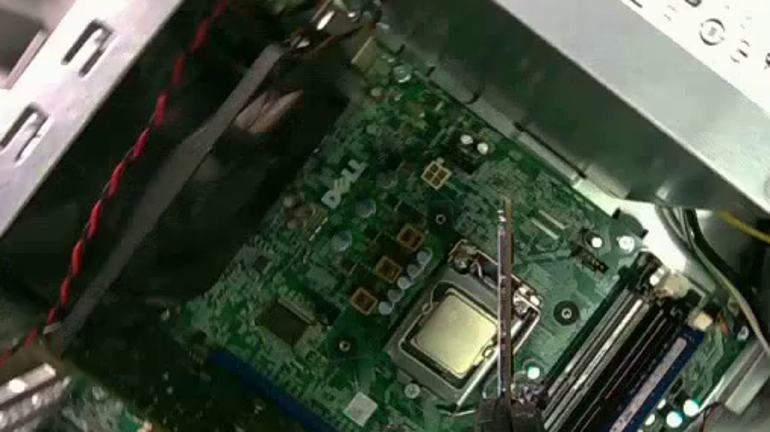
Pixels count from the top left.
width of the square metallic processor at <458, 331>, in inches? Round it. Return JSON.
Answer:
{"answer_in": 1}
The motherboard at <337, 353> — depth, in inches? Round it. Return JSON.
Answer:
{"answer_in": 11}
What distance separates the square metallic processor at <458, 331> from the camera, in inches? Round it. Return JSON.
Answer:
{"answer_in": 11}
